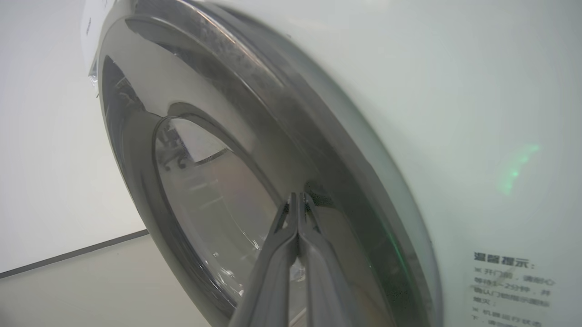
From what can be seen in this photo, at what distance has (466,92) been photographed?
72 mm

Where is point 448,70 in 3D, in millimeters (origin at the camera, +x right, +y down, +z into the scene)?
(55, -31, 74)

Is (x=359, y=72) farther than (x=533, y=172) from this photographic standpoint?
Yes

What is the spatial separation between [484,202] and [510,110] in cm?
3.4

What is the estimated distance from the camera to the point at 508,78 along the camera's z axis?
0.064 m

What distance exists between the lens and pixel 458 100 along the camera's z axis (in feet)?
0.245

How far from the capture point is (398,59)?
0.084 metres

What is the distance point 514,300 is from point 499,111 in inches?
3.04

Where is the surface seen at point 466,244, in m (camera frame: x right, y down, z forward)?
(0.074, 0.034, 0.089)

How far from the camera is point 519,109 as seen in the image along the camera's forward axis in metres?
0.065

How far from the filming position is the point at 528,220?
0.238 ft

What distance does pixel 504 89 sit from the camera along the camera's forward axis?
0.066m

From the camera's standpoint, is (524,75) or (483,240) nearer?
(524,75)

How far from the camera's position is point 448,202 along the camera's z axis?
3.43 inches

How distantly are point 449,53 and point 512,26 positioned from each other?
0.017 meters

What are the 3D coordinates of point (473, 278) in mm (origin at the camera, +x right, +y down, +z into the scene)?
(80, 50, 92)

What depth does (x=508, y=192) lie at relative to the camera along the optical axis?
0.242 feet

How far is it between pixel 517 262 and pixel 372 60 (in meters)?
0.096

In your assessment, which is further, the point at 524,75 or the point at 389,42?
the point at 389,42

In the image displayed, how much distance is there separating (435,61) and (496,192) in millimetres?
52
